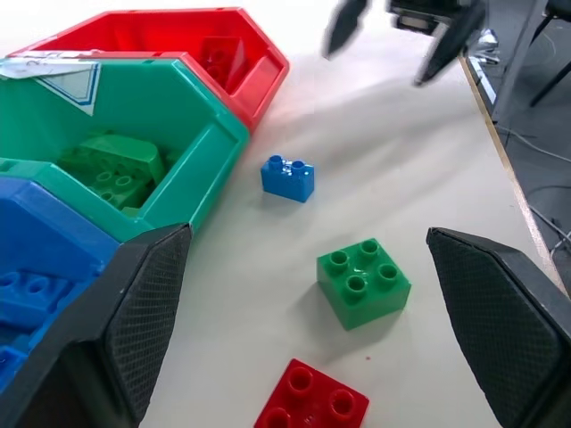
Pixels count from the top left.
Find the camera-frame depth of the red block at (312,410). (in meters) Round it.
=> 0.13m
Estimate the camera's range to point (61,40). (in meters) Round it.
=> 0.27m
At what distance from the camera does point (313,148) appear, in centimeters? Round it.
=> 28cm
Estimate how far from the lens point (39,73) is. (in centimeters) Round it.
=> 24cm
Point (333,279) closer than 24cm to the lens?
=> yes
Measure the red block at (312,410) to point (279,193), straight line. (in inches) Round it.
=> 6in
